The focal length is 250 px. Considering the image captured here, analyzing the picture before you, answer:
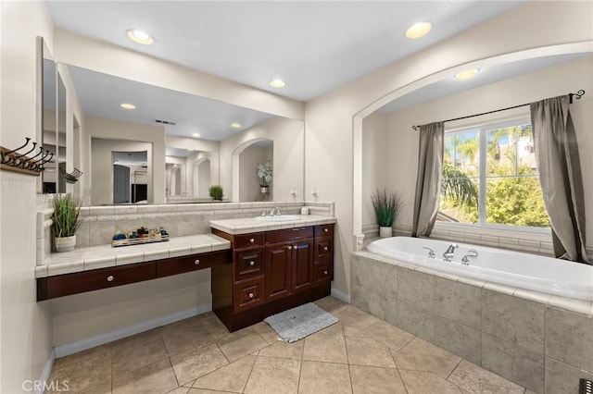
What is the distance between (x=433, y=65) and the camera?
2.19m

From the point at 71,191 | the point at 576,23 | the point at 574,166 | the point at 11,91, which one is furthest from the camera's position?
the point at 574,166

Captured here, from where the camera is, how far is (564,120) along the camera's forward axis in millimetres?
2336

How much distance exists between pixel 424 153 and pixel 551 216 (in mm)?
1438

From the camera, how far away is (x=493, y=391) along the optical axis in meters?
1.61

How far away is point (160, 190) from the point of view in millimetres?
2447

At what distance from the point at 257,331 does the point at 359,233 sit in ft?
4.93

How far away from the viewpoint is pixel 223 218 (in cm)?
281

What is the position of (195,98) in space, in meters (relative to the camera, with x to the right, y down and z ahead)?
(-1.06, -1.03, 2.59)

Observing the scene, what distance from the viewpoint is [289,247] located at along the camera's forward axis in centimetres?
260

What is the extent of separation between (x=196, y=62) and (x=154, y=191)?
133 cm

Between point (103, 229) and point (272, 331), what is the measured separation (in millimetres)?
1731

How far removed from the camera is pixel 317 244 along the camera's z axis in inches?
113

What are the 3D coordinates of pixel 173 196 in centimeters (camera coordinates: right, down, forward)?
(-124, 0, 251)

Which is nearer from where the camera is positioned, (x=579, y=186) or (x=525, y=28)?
(x=525, y=28)

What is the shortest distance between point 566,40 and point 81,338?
406cm

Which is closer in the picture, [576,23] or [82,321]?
[576,23]

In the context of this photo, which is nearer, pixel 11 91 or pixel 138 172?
pixel 11 91

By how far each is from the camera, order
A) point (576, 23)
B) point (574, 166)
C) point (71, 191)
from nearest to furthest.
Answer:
point (576, 23), point (71, 191), point (574, 166)

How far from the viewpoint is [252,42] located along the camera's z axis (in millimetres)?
2131

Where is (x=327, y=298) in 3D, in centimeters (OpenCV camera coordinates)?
(37, 122, 300)

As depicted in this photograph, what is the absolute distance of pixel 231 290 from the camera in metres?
2.27

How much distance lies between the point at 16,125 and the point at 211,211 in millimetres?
1668
